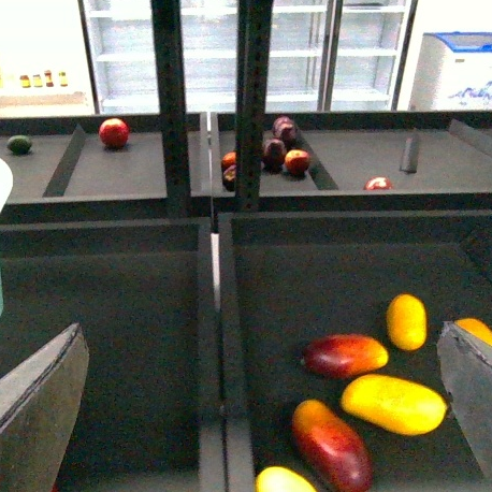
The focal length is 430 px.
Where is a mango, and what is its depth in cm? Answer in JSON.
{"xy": [329, 444], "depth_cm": 47.4}
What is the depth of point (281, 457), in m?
0.511
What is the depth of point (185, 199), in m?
0.858
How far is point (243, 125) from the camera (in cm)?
81.8
